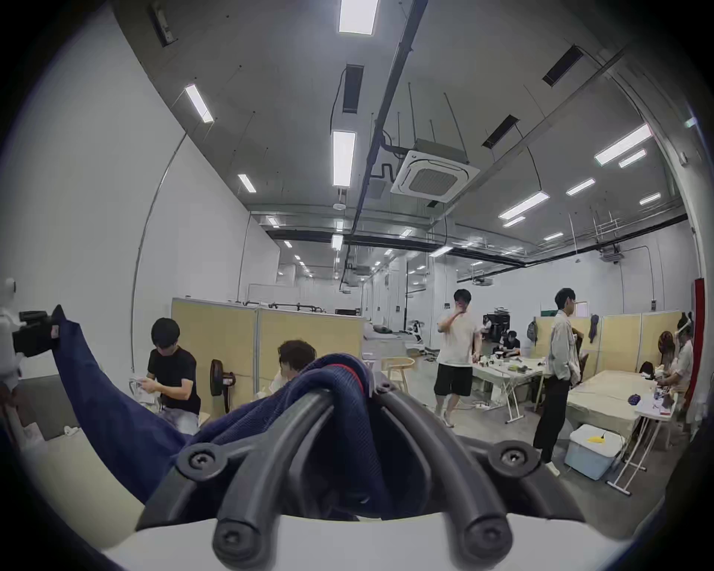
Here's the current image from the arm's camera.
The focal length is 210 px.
**Question:** Please determine how far apart point (487, 140) and point (200, 336) are. (Unit: feet) Number only.
**Answer:** 20.2

**Question:** Say the depth of point (200, 336). (Unit: feet) Number only.
**Answer:** 5.5

**Question:** Say the depth of point (487, 140). (Unit: feet) Number only.
**Answer:** 11.4

**Question:** Would you say point (483, 118) lies more than 4 ft from where the camera is?
**Answer:** yep

**Question:** camera to point (412, 260) distance pls
(Unit: feet) Number only.
**Answer:** 25.6

**Question:** In this picture, how far from the camera is point (418, 172)? (Unit: feet) Number only.
**Answer:** 8.3

**Question:** How far is point (185, 304) from me, looking through this camera? (Unit: feet) Number only.
**Answer:** 5.5

